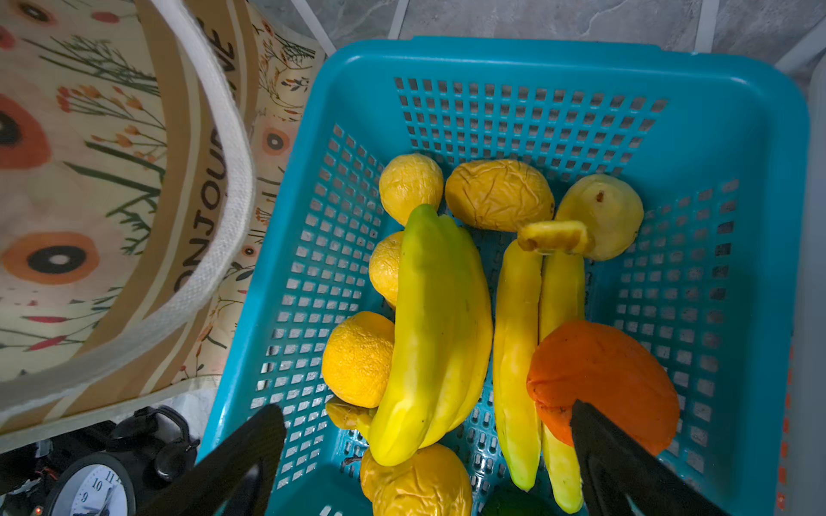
Looking at the image, how far left or right of the fingertips is the teal basket at (695,126)? Measure in metres.
=> 0.15 m to the right.
how far is the wrinkled yellow-orange fruit at (497,194) off the gripper centerline, left or right? Measure in metres.
=> About 0.05 m to the right.
Within 0.03 m, is the end effector aimed at the yellow fruit at (357,359)? (yes/no)
=> No.
What is the forward (approach-axis) distance from the jaw tips to the wrinkled yellow-orange fruit at (497,194)? Measure in metres.
=> That'd be 0.14 m.
